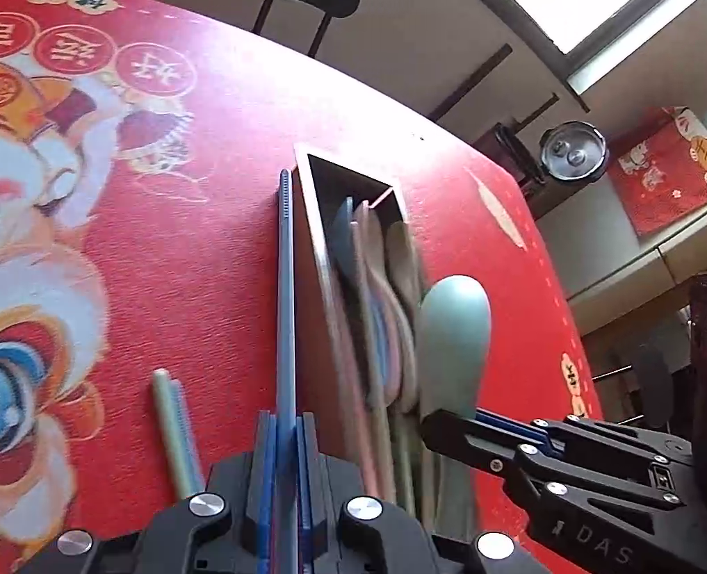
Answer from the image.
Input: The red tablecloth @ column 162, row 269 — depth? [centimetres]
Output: 21.7 cm.
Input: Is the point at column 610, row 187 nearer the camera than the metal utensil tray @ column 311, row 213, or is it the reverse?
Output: The metal utensil tray @ column 311, row 213.
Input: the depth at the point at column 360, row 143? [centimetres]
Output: 42.2 cm.
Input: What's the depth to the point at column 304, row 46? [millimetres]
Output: 1126 mm.
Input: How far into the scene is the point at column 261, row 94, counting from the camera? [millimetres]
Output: 359 mm.
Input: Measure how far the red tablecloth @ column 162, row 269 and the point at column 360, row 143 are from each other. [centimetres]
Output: 27.1 cm.
